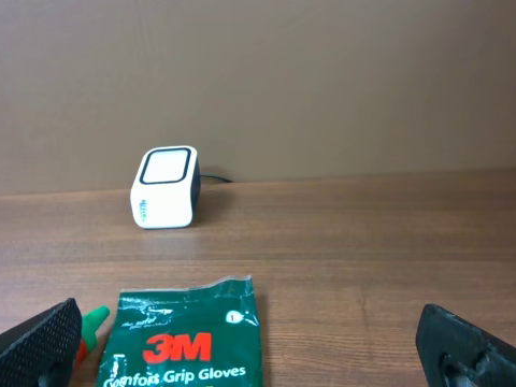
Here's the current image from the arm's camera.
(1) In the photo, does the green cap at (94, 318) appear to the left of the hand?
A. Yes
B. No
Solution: A
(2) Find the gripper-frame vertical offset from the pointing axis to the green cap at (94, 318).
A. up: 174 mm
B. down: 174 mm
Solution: B
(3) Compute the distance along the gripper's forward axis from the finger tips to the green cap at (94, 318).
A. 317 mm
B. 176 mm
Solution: B
